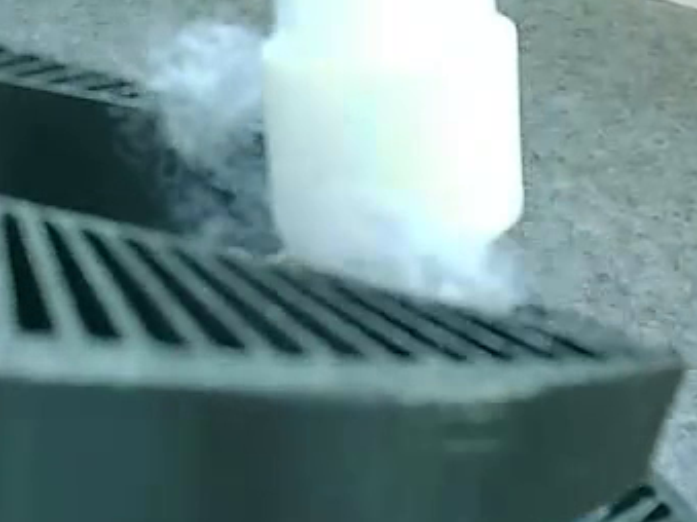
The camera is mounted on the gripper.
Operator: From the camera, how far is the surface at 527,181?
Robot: 32.8 centimetres.
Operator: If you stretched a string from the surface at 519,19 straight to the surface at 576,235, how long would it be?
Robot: 14.9 centimetres.
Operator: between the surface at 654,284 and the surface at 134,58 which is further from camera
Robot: The surface at 134,58.
